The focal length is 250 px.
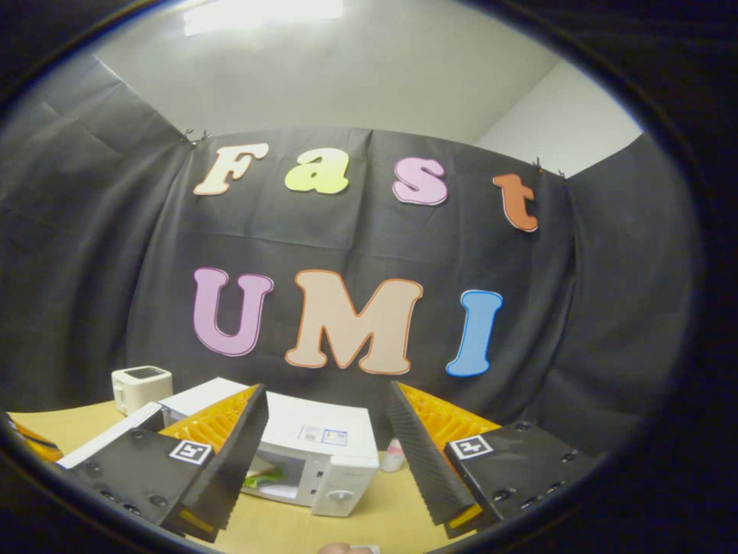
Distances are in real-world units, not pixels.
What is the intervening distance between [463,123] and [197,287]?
211.9 cm

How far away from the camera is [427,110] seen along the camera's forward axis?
139.7 centimetres

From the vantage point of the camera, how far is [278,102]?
4.194 feet

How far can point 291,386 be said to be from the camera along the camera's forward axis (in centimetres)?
62.1

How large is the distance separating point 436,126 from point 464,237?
1481mm

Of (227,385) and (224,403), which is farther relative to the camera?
(227,385)

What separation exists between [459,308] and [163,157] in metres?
1.32

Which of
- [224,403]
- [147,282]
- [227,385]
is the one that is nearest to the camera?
[224,403]

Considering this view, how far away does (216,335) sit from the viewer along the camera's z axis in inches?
24.51

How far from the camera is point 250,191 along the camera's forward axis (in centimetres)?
73.6

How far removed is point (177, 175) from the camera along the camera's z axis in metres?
0.73

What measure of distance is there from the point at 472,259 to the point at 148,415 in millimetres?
922

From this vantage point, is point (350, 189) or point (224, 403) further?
point (350, 189)

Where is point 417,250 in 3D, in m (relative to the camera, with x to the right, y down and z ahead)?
(0.148, -0.090, 0.723)

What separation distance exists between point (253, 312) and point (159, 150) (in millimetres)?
905

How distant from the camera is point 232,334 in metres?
0.64

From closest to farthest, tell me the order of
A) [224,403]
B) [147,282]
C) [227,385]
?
[224,403], [227,385], [147,282]

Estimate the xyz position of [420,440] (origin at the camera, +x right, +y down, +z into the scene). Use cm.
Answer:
(2.7, 7.9, 8.2)

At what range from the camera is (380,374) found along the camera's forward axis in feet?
2.13

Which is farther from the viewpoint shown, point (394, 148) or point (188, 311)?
point (394, 148)

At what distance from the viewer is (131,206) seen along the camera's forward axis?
534 mm

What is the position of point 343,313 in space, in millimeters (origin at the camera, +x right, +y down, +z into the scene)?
(-70, 116, 674)

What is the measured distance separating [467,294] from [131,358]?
1234 mm
